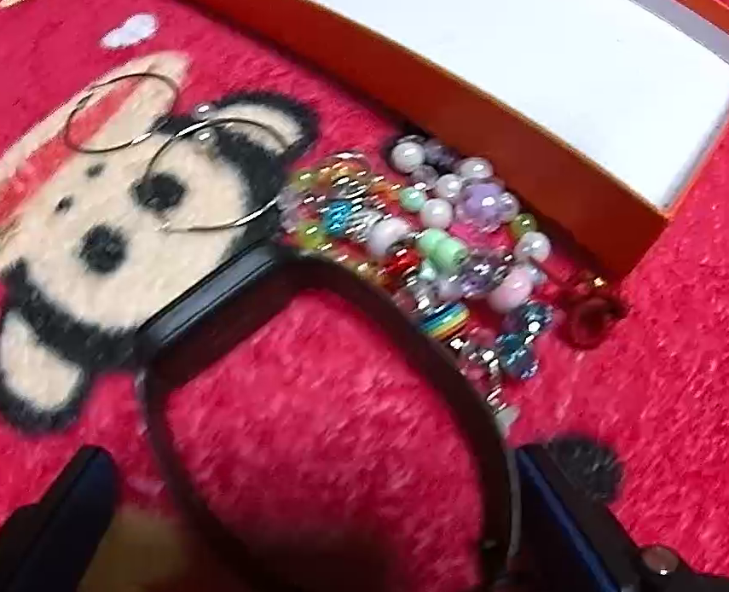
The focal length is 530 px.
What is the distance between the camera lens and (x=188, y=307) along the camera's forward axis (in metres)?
0.112

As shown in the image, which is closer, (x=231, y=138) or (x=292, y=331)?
(x=292, y=331)

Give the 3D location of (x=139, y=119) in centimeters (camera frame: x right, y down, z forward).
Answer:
(-8.5, -6.8, 17.9)

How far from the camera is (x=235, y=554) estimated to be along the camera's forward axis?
10.7 cm

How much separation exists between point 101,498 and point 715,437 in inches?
6.42

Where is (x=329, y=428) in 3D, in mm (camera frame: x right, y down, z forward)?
(-8, 32, 123)

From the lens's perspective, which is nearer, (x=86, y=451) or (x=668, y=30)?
(x=86, y=451)

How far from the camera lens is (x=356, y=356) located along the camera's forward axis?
0.132m

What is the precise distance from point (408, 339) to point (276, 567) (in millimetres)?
64

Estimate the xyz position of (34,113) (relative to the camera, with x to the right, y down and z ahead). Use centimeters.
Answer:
(-14.2, -8.2, 18.6)

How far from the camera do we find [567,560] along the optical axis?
82 mm

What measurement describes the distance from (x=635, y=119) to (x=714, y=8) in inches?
4.50

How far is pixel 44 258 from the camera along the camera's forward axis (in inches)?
5.79

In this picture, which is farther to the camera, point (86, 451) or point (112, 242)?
point (112, 242)

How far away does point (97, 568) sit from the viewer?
102 mm

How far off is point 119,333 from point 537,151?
0.128 meters

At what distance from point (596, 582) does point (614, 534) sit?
11 millimetres

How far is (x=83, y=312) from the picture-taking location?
0.137 m

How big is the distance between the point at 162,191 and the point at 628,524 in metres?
0.170

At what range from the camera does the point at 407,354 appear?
132 millimetres

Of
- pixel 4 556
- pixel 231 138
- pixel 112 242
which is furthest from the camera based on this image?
pixel 231 138

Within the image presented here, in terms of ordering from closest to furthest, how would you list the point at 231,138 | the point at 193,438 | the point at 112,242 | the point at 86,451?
the point at 86,451, the point at 193,438, the point at 112,242, the point at 231,138

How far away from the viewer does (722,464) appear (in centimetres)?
12.0
